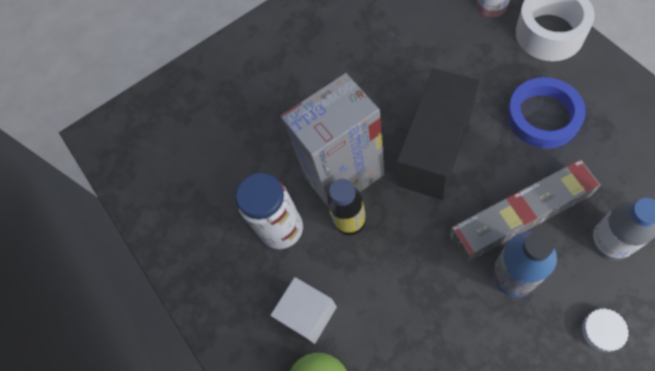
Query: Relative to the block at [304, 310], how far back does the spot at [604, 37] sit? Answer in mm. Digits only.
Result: 159
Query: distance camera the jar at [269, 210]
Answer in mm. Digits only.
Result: 608
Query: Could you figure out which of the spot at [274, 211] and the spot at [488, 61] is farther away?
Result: spot at [488, 61]
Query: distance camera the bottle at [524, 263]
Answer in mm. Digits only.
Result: 562
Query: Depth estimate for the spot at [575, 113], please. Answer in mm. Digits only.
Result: 722
